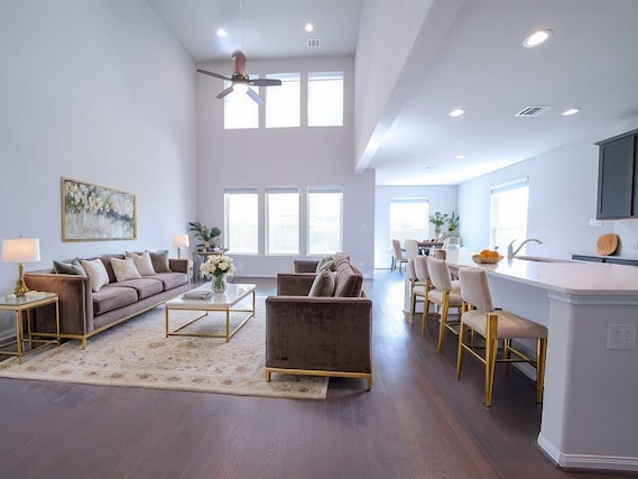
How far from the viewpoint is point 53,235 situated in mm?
3509

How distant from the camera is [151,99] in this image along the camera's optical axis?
5371 millimetres

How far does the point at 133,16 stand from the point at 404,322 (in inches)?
254

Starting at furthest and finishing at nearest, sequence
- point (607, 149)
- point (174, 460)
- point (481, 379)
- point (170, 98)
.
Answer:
point (170, 98) > point (607, 149) > point (481, 379) > point (174, 460)

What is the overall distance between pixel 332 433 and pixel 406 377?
0.94 meters

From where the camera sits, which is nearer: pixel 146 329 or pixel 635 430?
pixel 635 430

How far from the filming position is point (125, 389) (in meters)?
2.19

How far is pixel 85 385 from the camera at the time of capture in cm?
223

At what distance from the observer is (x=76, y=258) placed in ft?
12.4

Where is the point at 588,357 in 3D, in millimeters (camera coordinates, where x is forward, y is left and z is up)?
(1572, -1372, -601)

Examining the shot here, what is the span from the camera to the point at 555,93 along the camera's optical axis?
3.24m

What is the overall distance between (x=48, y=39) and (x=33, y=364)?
3.64m

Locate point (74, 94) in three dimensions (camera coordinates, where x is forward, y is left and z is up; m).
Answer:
(3.76, 3.19, 1.89)

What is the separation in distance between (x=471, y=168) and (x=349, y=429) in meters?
7.02

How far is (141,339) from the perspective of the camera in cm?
313

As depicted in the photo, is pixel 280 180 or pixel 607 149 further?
pixel 280 180

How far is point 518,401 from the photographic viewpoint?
7.14ft

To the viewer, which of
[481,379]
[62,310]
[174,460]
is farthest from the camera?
[62,310]

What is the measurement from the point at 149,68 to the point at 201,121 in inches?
70.5

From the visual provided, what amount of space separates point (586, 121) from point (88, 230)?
7050mm

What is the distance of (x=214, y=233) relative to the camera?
22.2 ft

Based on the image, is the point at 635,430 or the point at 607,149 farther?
the point at 607,149

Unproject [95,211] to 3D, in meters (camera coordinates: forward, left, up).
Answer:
(4.14, 3.20, 0.40)
